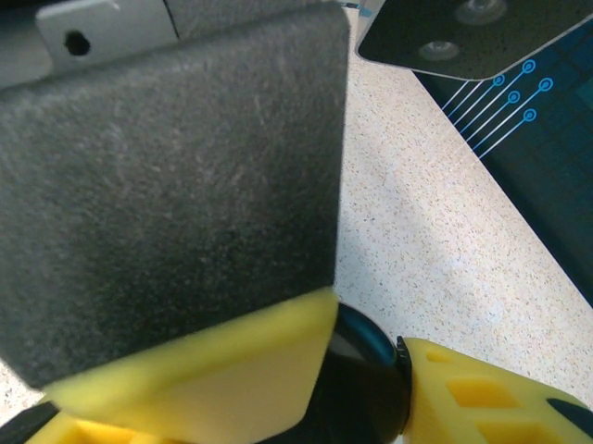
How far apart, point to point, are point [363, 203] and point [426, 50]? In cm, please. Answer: 34.1 cm
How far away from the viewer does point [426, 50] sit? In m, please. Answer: 0.086 m
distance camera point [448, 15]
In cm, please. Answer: 7.2 cm
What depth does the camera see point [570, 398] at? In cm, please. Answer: 6.3 cm
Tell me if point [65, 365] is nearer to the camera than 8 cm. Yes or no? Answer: Yes
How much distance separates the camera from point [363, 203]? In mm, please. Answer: 423 mm
